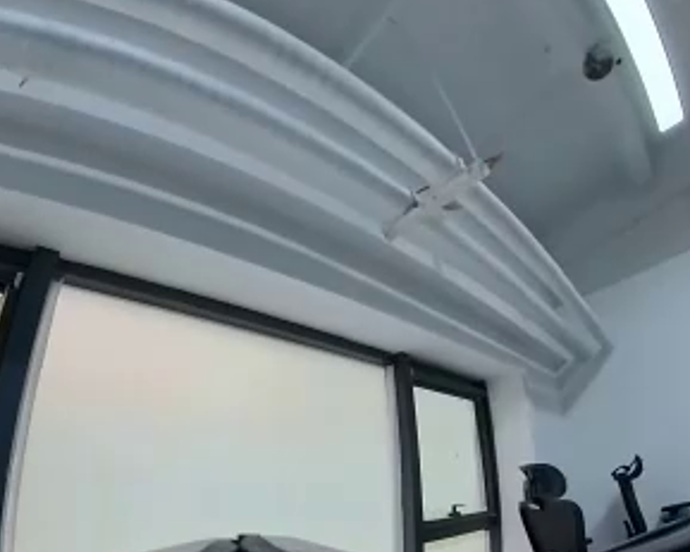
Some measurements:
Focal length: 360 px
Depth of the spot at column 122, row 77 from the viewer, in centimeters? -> Its depth is about 72.8 centimeters.
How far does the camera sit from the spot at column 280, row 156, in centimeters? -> Estimated at 102.9 centimeters.
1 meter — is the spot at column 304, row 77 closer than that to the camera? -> yep
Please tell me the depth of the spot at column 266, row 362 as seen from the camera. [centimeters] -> Approximately 134.2 centimeters.
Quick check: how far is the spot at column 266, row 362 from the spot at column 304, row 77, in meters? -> Around 0.966 meters, point to point.
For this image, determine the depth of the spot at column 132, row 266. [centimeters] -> 102.6 centimeters, roughly.
